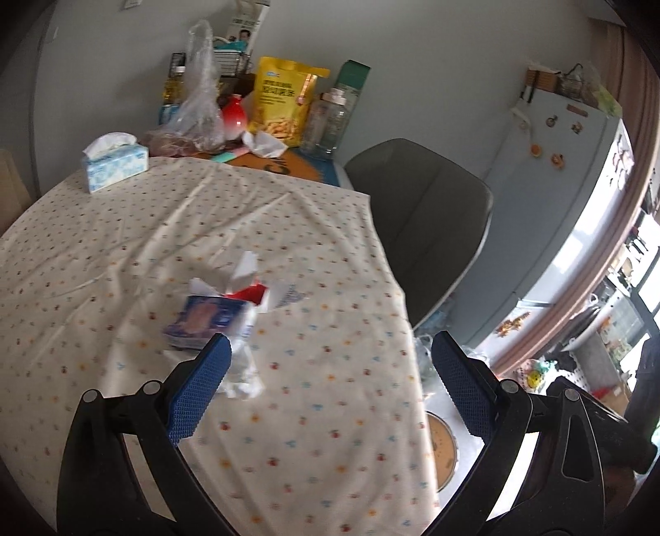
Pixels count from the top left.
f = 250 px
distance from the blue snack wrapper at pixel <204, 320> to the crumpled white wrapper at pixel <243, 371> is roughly 58 mm
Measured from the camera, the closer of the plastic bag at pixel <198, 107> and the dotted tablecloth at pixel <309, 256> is the dotted tablecloth.
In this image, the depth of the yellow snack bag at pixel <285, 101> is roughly 625 mm.
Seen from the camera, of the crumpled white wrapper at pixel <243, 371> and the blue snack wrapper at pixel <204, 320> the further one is the blue snack wrapper.
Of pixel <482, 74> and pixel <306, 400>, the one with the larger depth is pixel <482, 74>.
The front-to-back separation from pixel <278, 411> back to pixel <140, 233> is 94 mm.
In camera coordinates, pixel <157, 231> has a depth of 282 mm.
